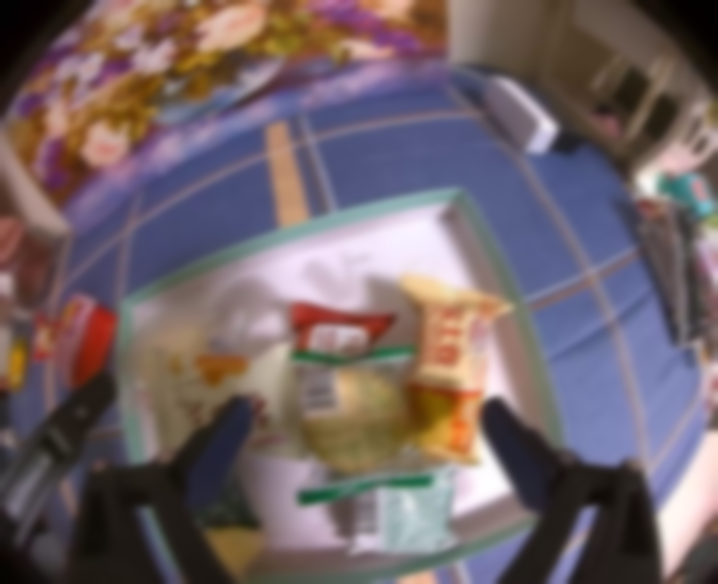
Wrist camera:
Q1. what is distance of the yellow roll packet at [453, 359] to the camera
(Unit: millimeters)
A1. 127mm

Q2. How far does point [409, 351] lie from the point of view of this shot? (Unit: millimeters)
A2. 138mm

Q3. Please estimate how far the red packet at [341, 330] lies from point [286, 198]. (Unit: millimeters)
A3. 138mm

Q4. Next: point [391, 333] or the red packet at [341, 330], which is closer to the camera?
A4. the red packet at [341, 330]

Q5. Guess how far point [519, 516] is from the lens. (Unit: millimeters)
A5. 126mm

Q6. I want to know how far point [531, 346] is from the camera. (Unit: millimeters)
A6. 145mm

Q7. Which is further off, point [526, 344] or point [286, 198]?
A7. point [286, 198]

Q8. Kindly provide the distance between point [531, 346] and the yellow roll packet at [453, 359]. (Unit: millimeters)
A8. 62mm

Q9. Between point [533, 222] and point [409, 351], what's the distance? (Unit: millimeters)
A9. 169mm

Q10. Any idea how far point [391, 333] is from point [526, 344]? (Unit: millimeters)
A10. 88mm

